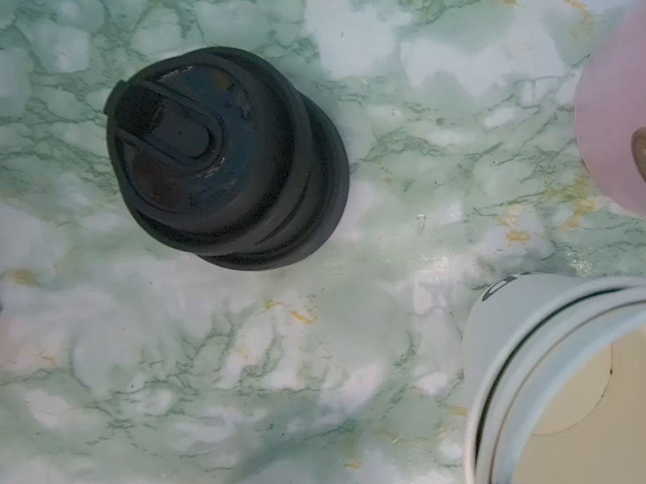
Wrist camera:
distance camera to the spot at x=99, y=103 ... 29.5 cm.
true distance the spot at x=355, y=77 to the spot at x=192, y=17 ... 8.7 cm.
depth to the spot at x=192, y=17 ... 27.8 cm.
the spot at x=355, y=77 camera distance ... 25.4 cm.
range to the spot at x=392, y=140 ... 24.9 cm.
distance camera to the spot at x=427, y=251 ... 24.6 cm.
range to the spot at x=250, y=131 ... 21.9 cm.
